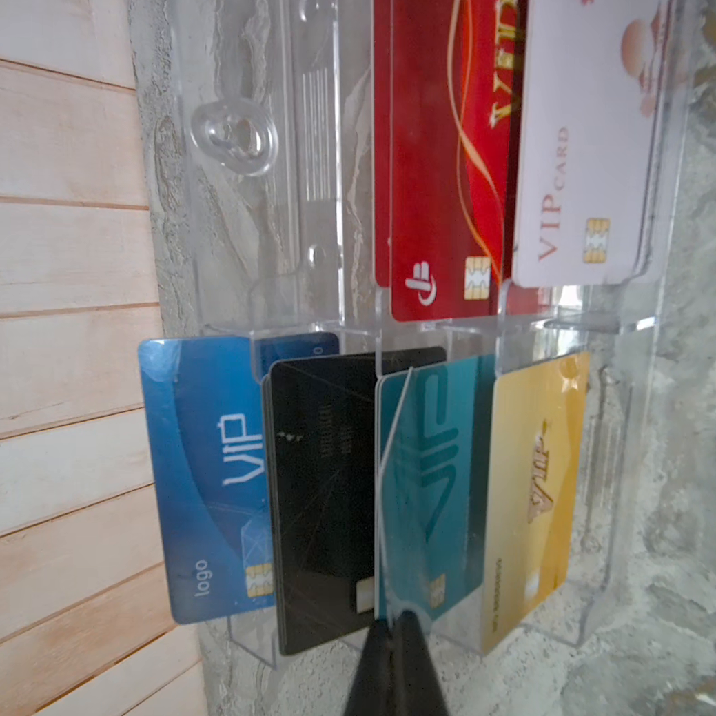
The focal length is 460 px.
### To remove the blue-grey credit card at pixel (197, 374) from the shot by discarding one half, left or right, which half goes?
Left.

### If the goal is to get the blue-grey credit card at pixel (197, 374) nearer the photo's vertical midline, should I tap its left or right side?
Left.

